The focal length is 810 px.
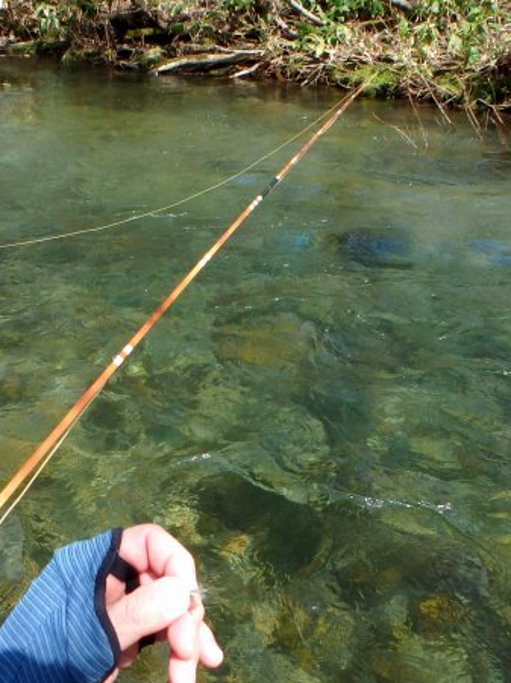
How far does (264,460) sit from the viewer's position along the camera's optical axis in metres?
2.66

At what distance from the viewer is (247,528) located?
2346mm

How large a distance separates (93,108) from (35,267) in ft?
14.3

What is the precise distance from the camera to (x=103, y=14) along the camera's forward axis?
11164mm

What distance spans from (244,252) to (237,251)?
0.04 metres

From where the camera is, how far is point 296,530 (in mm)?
2337

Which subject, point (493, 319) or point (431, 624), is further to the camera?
point (493, 319)

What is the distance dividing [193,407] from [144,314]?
83cm

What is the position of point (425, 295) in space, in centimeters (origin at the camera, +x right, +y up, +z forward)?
(83, 22, 392)

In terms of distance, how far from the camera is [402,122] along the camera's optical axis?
7.81 metres

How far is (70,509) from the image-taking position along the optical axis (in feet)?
7.92

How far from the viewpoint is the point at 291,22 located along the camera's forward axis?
10003 mm

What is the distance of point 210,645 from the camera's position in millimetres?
1243

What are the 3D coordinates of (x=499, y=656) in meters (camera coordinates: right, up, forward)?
(0.59, -0.76, 1.91)

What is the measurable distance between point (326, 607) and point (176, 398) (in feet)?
3.84

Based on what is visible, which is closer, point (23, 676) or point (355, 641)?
point (23, 676)

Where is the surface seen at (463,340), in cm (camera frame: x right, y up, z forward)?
(90, 0, 347)

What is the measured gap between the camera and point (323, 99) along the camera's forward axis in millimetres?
8836

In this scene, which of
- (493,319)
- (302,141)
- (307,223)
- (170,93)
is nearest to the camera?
(493,319)

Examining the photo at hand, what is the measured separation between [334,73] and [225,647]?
27.6 ft

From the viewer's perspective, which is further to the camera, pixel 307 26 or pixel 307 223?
pixel 307 26

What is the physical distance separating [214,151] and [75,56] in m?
5.75

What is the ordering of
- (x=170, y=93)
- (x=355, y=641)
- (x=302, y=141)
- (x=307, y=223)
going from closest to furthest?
(x=355, y=641), (x=307, y=223), (x=302, y=141), (x=170, y=93)
